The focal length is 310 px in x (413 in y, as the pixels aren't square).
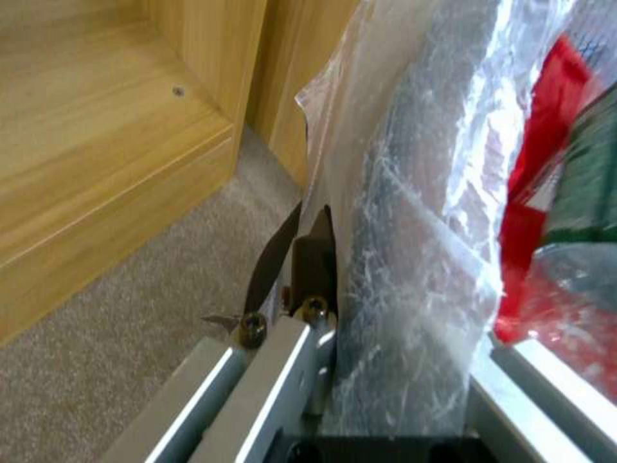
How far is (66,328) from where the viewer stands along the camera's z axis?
0.33 metres

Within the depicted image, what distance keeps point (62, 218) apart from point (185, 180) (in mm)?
137

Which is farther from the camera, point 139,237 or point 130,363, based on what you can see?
point 139,237

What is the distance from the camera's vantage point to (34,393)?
0.30m

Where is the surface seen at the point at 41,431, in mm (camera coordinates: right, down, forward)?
(-247, 139, 291)

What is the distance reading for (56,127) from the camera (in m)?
0.34

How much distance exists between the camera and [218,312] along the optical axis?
398 millimetres

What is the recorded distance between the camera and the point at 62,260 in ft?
1.02

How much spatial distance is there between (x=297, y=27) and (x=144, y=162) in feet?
0.80

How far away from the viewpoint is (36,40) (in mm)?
374

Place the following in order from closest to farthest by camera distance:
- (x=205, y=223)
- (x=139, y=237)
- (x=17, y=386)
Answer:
(x=17, y=386), (x=139, y=237), (x=205, y=223)

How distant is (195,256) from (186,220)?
4.5 cm

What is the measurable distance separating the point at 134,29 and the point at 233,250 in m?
0.27

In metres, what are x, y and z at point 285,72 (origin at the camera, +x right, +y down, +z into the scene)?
(-0.032, -0.183, 0.475)

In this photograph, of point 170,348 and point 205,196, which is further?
point 205,196

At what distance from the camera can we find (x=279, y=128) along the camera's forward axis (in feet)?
1.73

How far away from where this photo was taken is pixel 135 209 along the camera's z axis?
357mm

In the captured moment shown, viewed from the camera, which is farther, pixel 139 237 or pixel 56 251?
pixel 139 237

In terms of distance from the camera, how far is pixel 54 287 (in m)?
0.32

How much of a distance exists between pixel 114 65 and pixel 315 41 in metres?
0.26

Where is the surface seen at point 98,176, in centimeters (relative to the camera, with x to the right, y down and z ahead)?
(-21.9, -4.5, 32.8)

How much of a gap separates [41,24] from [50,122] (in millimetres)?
130

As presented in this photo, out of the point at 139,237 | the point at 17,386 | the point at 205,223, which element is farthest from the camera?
the point at 205,223
